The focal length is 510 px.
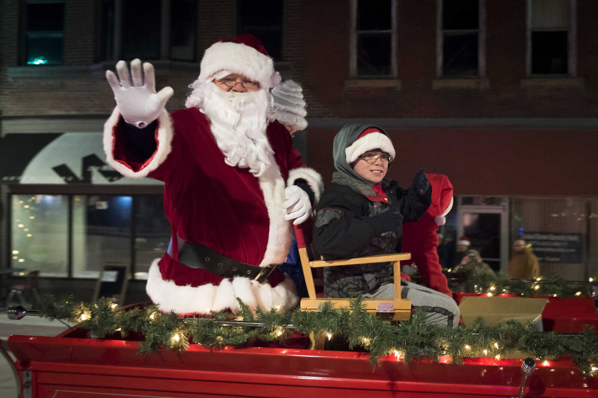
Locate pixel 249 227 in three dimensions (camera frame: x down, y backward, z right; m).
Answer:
(0.15, -2.67, -0.26)

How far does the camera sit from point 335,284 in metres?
2.51

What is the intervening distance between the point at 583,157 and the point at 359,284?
7087mm

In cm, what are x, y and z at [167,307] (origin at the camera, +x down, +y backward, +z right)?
(54, -251, -66)

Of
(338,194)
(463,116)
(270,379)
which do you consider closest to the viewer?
(270,379)

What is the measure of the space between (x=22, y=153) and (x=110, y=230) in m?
2.09

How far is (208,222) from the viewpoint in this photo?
260cm

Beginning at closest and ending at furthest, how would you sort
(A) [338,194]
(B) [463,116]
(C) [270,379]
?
(C) [270,379], (A) [338,194], (B) [463,116]

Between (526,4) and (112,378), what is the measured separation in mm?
8809

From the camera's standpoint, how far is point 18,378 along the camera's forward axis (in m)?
2.07

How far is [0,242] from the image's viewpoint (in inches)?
384

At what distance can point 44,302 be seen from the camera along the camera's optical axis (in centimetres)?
234

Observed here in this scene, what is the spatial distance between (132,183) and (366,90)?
4436mm

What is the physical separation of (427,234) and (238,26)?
7.18 metres

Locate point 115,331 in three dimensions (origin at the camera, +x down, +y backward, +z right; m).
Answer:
(0.59, -2.27, -0.82)

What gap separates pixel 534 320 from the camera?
253 cm

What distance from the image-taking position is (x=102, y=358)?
2.05 meters

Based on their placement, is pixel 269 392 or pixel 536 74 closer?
pixel 269 392

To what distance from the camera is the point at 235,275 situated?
8.55 ft

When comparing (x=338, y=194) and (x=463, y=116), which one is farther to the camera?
(x=463, y=116)

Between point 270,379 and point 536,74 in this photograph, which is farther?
point 536,74

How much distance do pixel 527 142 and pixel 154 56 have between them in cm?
665

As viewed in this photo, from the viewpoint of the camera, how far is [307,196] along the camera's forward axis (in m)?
2.43
